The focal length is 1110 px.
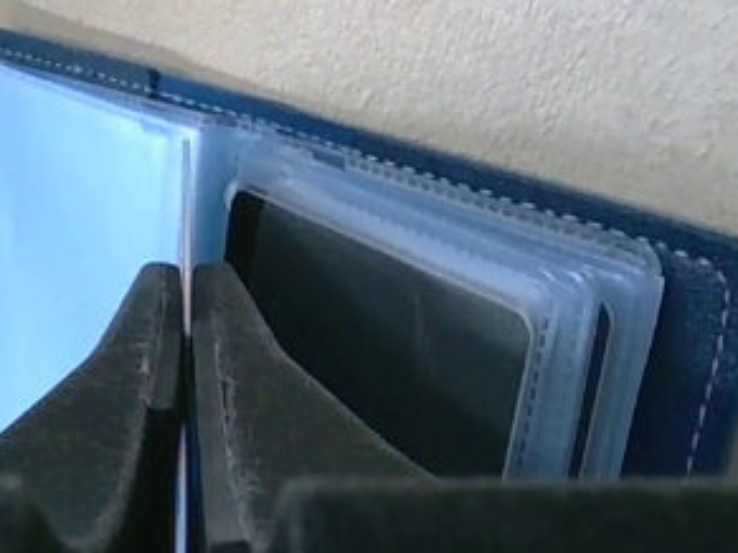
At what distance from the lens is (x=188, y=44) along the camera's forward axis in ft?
0.594

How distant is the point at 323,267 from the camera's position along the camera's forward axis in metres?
0.149

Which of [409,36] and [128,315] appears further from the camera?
[409,36]

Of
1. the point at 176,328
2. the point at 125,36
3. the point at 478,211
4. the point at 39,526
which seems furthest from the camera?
the point at 125,36

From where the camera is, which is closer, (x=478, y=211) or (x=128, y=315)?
(x=128, y=315)

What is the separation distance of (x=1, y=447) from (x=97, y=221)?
4.13 inches

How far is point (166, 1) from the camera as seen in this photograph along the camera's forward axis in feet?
0.601

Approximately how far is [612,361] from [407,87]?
4.8 cm

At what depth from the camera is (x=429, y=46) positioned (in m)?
0.151

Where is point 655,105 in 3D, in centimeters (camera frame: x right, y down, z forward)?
(3.3, -2.0, 13.3)

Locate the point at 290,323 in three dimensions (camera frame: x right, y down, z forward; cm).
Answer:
(-1.1, 0.6, 15.4)

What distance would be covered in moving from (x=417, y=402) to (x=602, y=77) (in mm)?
45

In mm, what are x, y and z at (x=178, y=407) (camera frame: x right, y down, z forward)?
(-18, 12, 101)

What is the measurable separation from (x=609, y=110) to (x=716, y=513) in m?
0.106

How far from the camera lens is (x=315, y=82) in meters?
0.165

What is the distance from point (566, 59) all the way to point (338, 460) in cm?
7.3

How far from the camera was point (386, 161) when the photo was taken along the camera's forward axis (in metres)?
0.157

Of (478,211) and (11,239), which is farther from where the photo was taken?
(11,239)

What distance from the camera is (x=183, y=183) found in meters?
0.168

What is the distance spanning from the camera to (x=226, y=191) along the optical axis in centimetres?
16.4

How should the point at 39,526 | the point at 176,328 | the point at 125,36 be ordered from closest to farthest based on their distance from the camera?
the point at 39,526 < the point at 176,328 < the point at 125,36

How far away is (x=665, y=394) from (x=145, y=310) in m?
0.060

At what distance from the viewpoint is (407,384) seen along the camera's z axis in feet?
0.462
